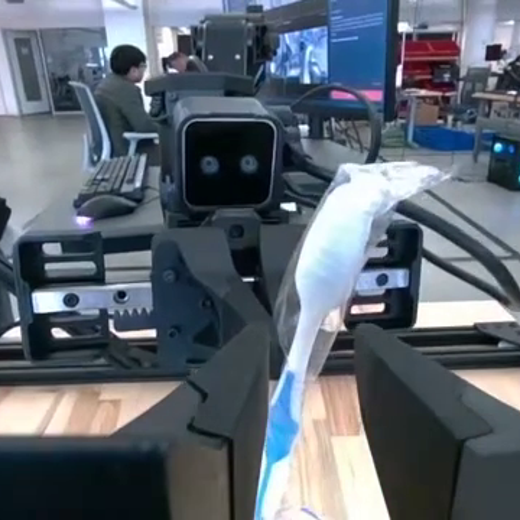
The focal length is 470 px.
By how much should the gripper move forward to bring its tips level with the plastic-wrapped toothbrush at <306, 332>?
18 mm
